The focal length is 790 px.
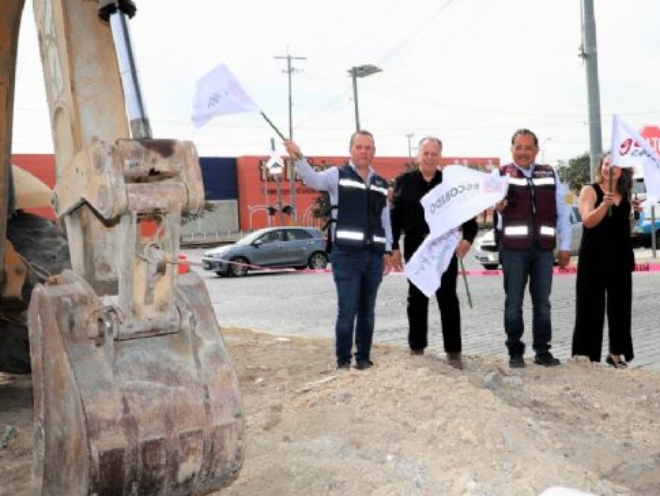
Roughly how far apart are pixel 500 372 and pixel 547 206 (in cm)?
139

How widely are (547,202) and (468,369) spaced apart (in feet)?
4.81

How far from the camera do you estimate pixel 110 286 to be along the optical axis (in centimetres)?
280

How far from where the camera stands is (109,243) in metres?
2.75

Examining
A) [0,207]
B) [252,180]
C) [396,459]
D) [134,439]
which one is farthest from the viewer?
[252,180]

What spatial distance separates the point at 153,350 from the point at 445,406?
6.74ft

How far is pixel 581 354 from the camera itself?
661cm

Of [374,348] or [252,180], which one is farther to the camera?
[252,180]

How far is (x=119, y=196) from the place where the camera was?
2463mm

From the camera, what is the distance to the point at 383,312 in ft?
37.4

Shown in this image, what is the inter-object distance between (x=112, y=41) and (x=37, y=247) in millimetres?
2756

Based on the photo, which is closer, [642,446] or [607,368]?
[642,446]

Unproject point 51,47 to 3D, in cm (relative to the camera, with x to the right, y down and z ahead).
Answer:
(-100, -72, 286)

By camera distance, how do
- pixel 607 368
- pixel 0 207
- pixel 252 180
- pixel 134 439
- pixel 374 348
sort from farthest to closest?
pixel 252 180, pixel 374 348, pixel 607 368, pixel 0 207, pixel 134 439

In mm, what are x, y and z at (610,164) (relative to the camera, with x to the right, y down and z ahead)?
(2322, -693, 6541)

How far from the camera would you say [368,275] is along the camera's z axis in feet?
19.9

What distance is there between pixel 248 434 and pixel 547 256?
9.84ft

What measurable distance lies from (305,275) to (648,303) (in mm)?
10043

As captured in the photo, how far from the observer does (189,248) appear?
41818 mm

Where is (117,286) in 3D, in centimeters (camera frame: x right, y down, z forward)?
(-75, 14, 281)

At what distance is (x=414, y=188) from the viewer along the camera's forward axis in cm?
656

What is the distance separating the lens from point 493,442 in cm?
379

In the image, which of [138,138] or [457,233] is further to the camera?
[457,233]
